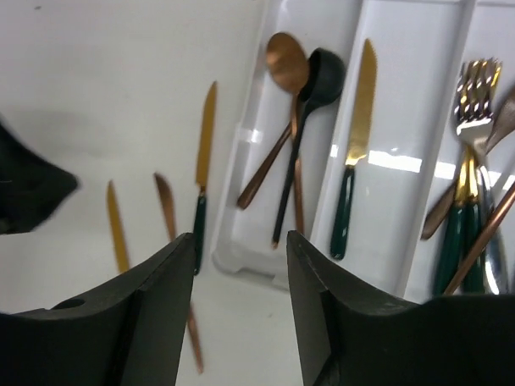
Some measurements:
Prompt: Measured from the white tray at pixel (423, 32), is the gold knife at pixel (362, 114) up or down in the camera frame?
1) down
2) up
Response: 1)

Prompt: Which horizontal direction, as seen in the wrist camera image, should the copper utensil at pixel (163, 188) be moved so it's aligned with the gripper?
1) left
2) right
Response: 2)

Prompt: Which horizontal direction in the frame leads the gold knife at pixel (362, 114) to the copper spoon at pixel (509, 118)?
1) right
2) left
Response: 1)

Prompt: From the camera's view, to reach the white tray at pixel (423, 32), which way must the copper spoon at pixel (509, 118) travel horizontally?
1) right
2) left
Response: 2)

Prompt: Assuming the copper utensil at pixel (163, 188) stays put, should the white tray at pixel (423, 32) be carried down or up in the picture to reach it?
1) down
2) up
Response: 1)

